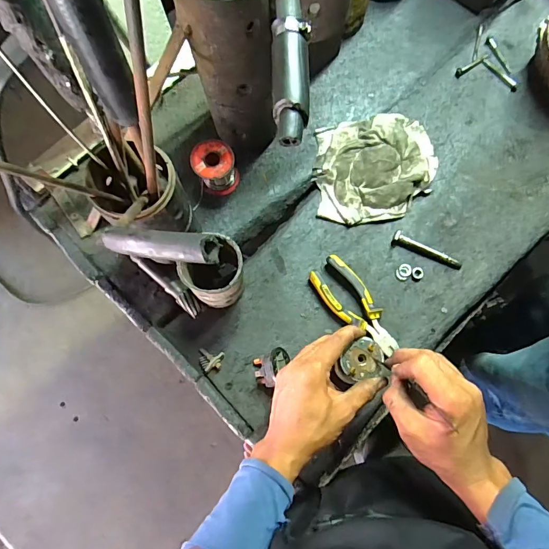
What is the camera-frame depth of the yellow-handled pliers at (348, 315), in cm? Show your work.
Opposite edges: (312, 270), (389, 357)
Physical span across the view ≈ 15.4 cm
Apparent span = √((389 − 312)² + (357 − 270)²) = 116 px
Focal length ≈ 390 px
Depth = focal length × physical span ÷ apparent span = 390 × 15.4 ÷ 116 = 51.8 cm
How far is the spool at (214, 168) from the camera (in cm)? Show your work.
Opposite edges: (215, 140), (215, 196)
Physical span across the view ≈ 7.4 cm
Apparent span = 196 − 140 = 56 px
Depth = focal length × physical span ÷ apparent span = 390 × 7.4 ÷ 56 = 51.5 cm
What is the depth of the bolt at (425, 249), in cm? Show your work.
Opposite edges: (392, 237), (461, 263)
Physical span across the view ≈ 10.1 cm
Apparent span = √((461 − 392)² + (263 − 237)²) = 74 px
Depth = focal length × physical span ÷ apparent span = 390 × 10.1 ÷ 74 = 53.2 cm
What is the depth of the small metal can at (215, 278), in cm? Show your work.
Opposite edges: (212, 233), (212, 308)
Physical span across the view ≈ 9.0 cm
Apparent span = 308 − 233 = 75 px
Depth = focal length × physical span ÷ apparent span = 390 × 9.0 ÷ 75 = 46.8 cm
